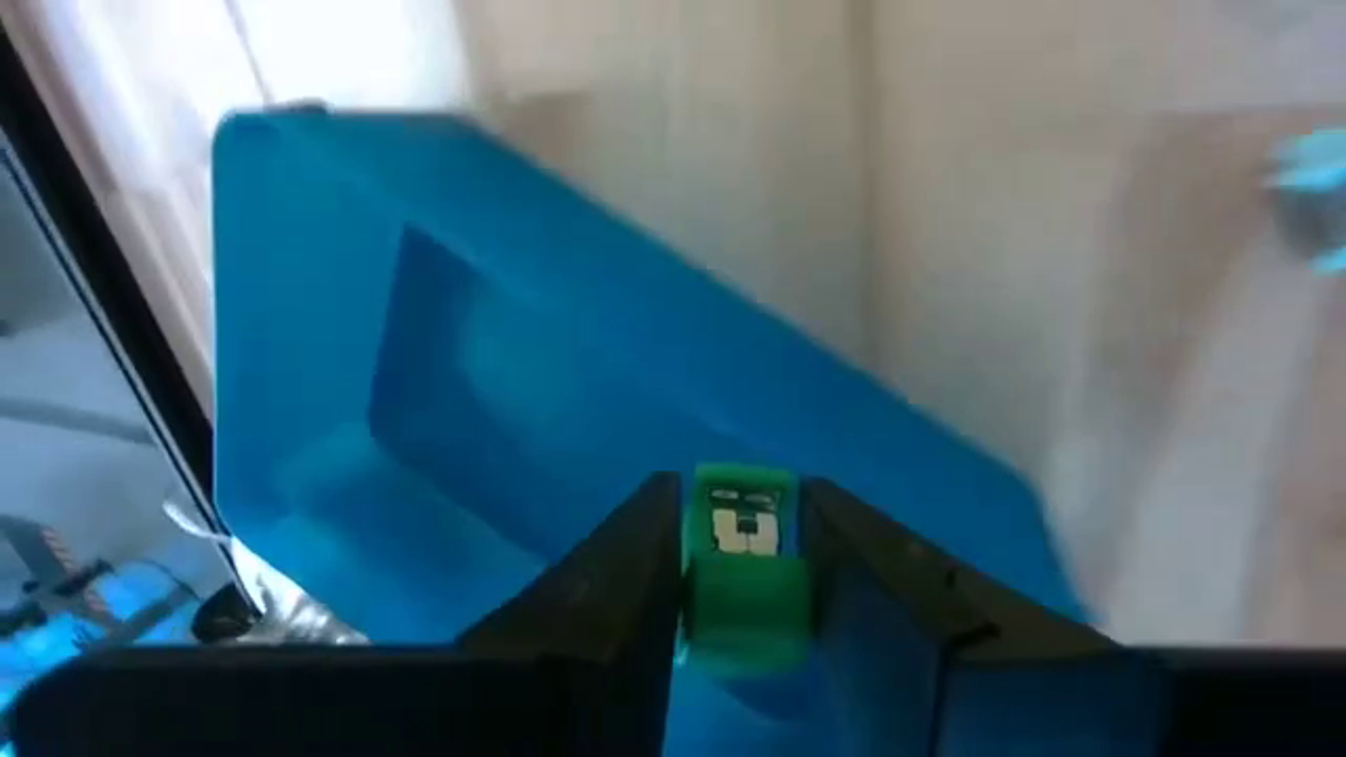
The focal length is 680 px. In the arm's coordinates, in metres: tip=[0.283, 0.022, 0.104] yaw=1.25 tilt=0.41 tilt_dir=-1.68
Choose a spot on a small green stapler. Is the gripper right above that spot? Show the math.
Small green stapler: at (741, 556)
Spot straight below the gripper: (742, 503)
Offset right in the image ≈ 0.005 m
Offset up in the image ≈ 0.002 m
Image right, in the arm's axes = (cos(yaw), sin(yaw)) = (cos(1.25), sin(1.25)) = (0.315, 0.949)
Image up, in the arm's axes = (-sin(yaw), cos(yaw)) = (-0.949, 0.315)
Move = offset right × image right + offset up × image up = 0.005 × (0.315, 0.949) + 0.002 × (-0.949, 0.315) = (0.000, 0.005) m
New position = tip + move = (0.283, 0.022) + (0.000, 0.005) = (0.283, 0.027) m
Distance to move = √(0.000² + 0.005²) = 0.005 m
Lined up (within 0.02 m)? 0.005 < 0.02, so yes
